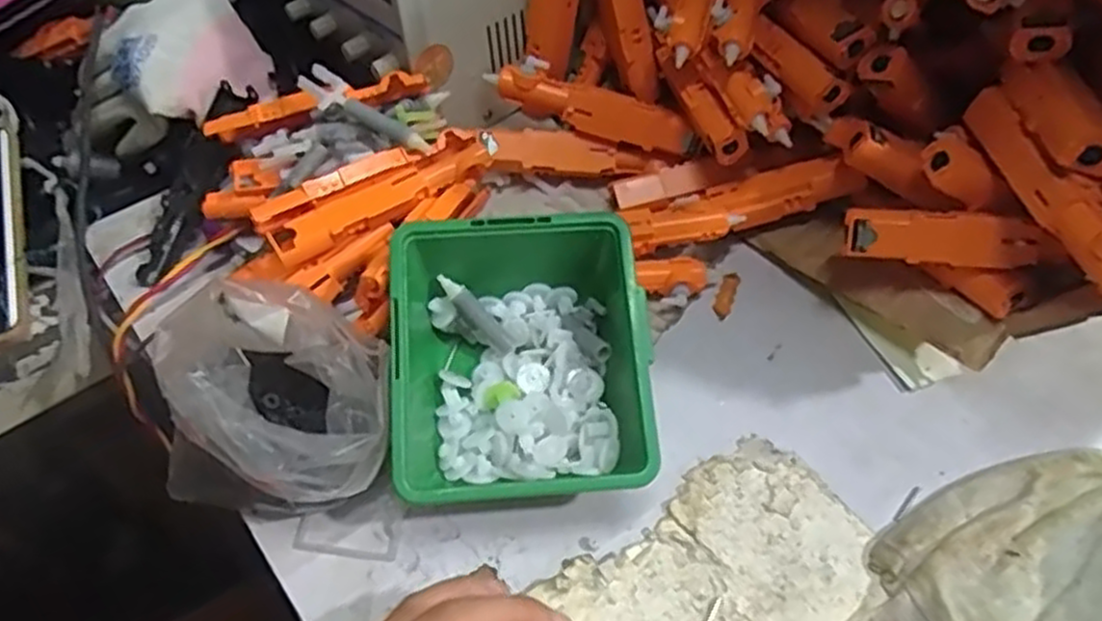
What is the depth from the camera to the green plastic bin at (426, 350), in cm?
35.0
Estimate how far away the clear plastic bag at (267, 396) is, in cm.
33.0
